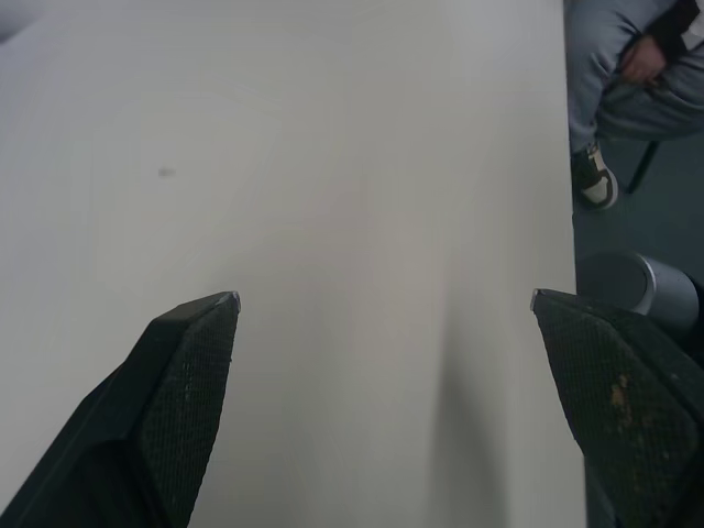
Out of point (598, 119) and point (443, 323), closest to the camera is point (443, 323).
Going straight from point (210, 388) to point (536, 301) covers 7 centimetres.
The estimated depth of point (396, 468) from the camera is 12 centimetres.
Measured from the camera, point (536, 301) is 10 centimetres away.
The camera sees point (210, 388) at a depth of 8 centimetres.
